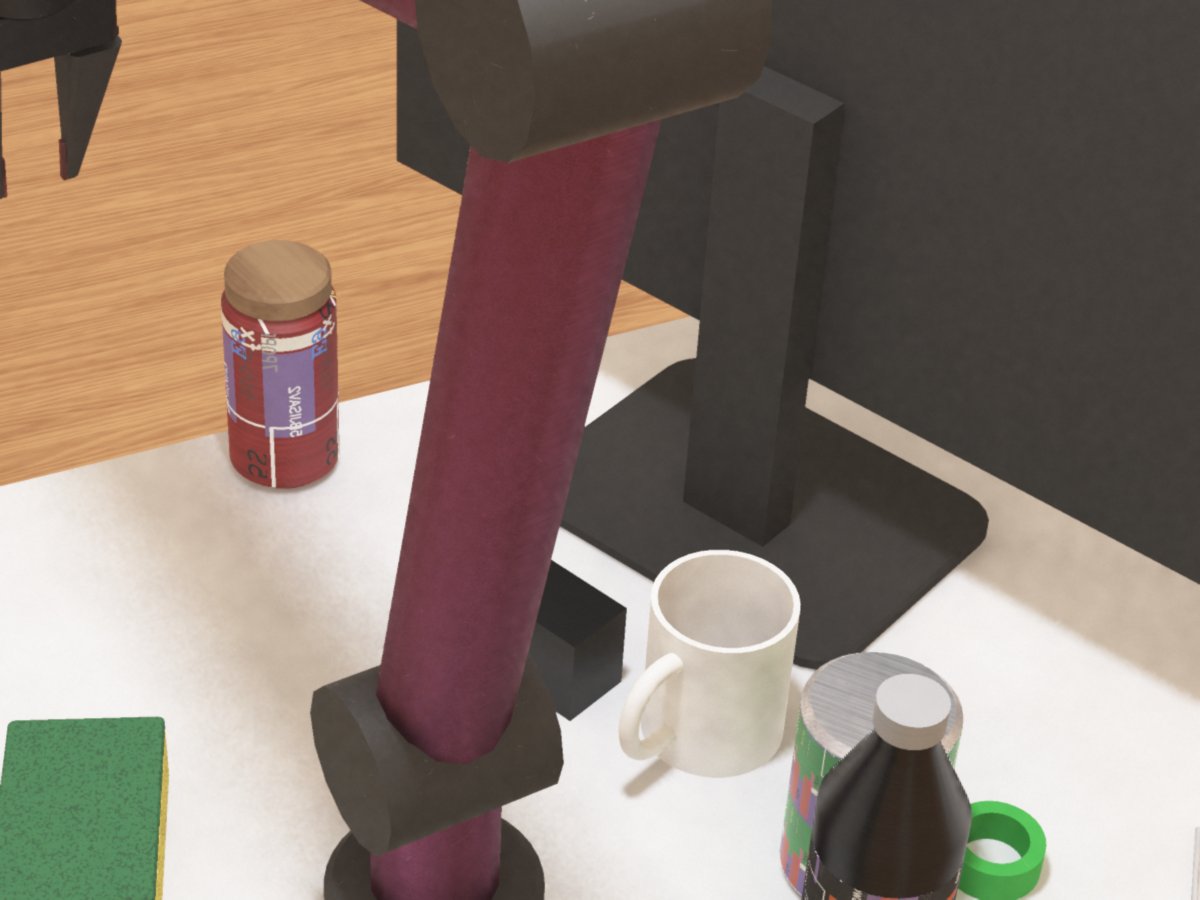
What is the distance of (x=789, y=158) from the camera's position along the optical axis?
1249 mm

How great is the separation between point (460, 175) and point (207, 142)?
4.700 feet

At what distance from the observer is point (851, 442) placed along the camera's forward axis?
1.473 metres

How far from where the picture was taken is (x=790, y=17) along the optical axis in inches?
48.87

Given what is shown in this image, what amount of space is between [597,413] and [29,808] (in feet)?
1.449

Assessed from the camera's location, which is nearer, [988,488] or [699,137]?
[699,137]

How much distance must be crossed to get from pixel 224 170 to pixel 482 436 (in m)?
1.935

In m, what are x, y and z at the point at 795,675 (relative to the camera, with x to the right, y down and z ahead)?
(0.101, 0.116, 1.341)

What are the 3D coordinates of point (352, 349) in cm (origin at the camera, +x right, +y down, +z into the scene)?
(-24.5, -9.9, 256.8)

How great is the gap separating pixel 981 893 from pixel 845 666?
0.443ft

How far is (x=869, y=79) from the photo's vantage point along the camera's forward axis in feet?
4.028

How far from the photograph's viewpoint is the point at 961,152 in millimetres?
1213

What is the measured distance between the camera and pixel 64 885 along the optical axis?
3.805 ft

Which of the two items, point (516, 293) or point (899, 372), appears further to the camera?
point (899, 372)

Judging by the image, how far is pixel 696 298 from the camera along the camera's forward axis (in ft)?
4.528

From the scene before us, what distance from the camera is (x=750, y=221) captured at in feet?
4.223

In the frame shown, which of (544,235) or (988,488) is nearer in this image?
(544,235)
